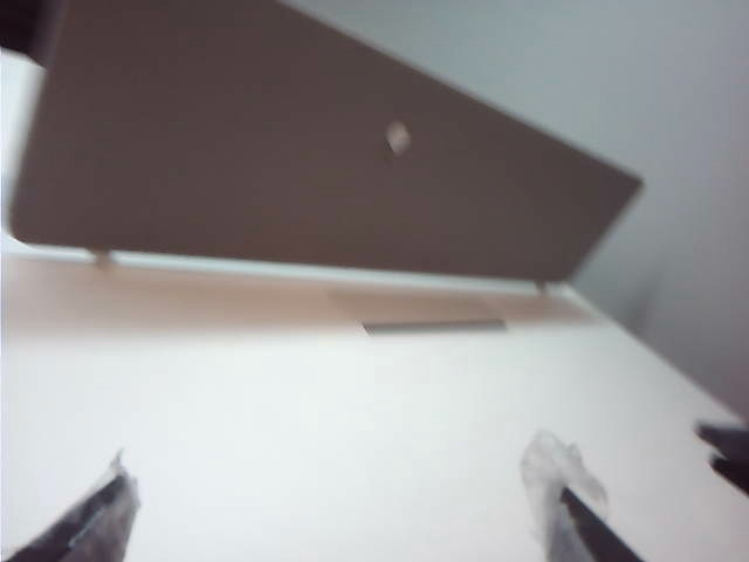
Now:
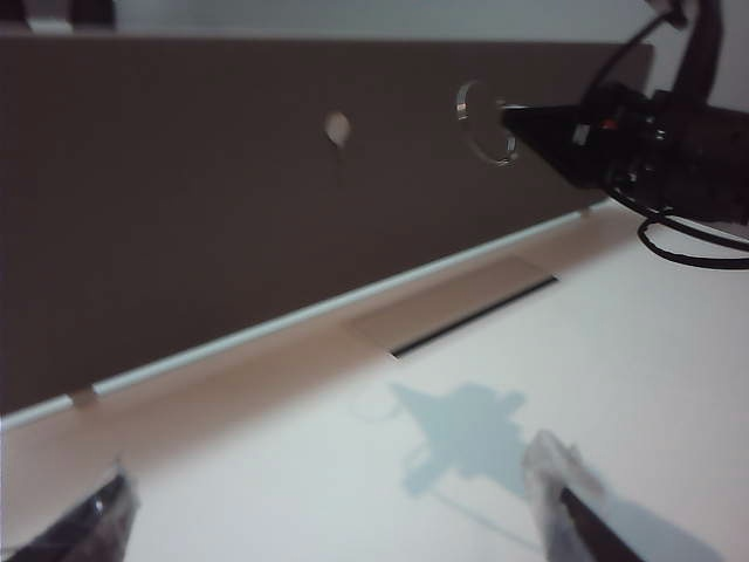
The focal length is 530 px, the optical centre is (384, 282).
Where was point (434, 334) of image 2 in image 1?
[401, 329]
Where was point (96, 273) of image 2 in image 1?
[172, 159]
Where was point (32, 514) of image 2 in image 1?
[44, 331]
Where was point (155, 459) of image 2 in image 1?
[156, 330]
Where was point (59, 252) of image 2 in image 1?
[155, 129]
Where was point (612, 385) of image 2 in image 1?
[529, 418]
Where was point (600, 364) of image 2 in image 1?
[524, 401]
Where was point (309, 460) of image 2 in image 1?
[284, 379]
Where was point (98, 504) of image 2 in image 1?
on the gripper
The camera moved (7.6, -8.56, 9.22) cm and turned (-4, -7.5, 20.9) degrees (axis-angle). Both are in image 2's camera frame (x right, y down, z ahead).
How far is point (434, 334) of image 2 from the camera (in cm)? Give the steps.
Match in image 1: (401, 329)
Lens distortion: small
With the camera's turn undone = (401, 329) rotated by (4, 7.5, -20.9) degrees = (479, 271)
Shift in y = 271 - 334 = -63 px
Pixels from centre = 271 - 282 = -11 px
Depth = (focal length * move down - pixels from centre * move ahead) / shift = (530 * (-8.56) - (-11) * 9.22) / (-63) = (-4536.8 - (-101.42)) / (-63) = -4435.38 / (-63) = 70.4 cm
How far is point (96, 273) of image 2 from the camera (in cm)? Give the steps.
Match in image 1: (172, 159)
Lens distortion: small
With the camera's turn undone = (172, 159) rotated by (4, 7.5, -20.9) degrees = (210, 196)
Shift in x = 210 - 96 = 114 px
Pixels from centre = 210 - 384 = -174 px
Depth = (focal length * move right - pixels from centre * move ahead) / shift = (530 * 7.6 - (-174) * 9.22) / 114 = (4028 - (-1604.28)) / 114 = 5632.28 / 114 = 49.4 cm
